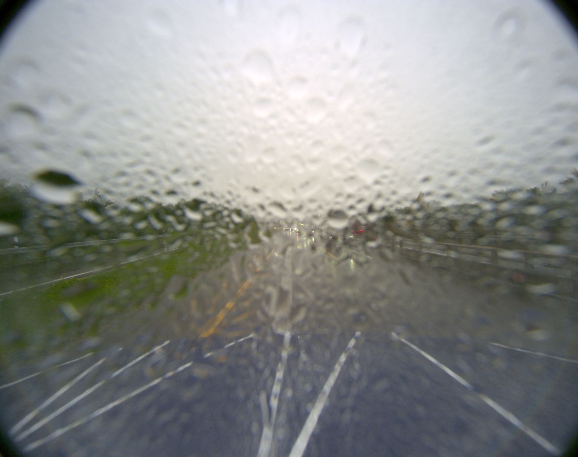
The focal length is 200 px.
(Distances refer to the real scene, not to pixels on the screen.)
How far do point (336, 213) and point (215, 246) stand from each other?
45.0 m

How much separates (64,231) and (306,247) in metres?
20.5

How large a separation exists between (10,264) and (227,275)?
1284 centimetres

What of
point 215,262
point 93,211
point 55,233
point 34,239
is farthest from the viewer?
point 93,211

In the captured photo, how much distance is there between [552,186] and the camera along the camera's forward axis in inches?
1235

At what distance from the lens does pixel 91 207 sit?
21.7m

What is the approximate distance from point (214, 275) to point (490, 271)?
328 inches

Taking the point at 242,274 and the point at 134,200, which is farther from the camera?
the point at 134,200

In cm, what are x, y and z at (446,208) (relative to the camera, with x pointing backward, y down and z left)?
(-4951, -535, -3825)

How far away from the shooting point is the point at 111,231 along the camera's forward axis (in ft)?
76.7

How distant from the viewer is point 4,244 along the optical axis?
1342 cm

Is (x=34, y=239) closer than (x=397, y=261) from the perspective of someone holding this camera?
No

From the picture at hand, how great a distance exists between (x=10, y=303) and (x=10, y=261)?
10.3 m

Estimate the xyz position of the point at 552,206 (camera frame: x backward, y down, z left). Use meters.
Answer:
(-28.96, -3.49, -37.48)

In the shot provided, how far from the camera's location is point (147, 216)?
31.3 m

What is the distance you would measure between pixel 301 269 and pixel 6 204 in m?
20.4

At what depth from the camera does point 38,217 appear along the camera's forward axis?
15381 millimetres

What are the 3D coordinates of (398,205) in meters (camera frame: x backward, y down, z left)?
(-73.32, -9.24, -38.98)

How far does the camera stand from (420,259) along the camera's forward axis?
8166 mm

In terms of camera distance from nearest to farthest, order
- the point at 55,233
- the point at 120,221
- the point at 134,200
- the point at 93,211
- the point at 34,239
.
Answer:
the point at 34,239 < the point at 55,233 < the point at 93,211 < the point at 120,221 < the point at 134,200

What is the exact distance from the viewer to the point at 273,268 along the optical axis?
8.33 metres

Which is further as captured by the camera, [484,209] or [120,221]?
[484,209]

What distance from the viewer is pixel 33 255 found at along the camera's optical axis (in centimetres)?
1428
